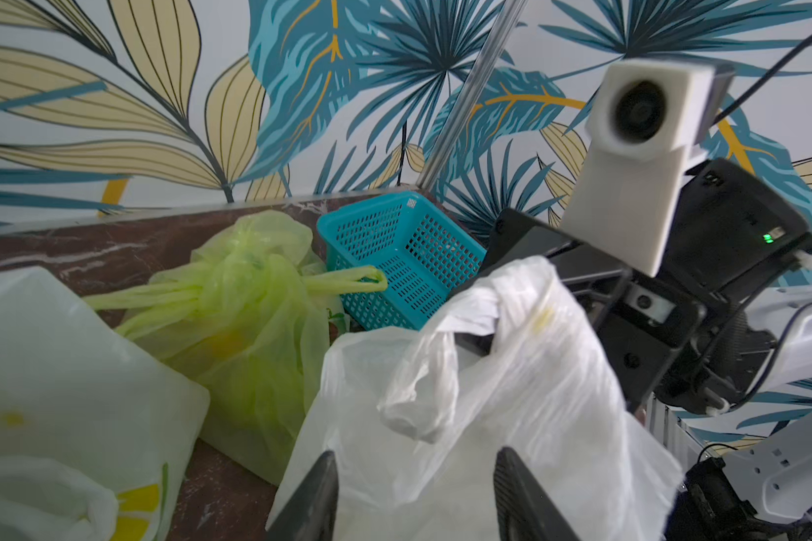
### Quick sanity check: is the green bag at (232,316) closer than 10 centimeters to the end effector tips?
no

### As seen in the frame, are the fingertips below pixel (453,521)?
no

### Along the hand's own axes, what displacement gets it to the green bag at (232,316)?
15.5 centimeters left / 6.8 centimeters down / 17.0 centimeters forward

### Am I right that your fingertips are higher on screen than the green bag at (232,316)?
no

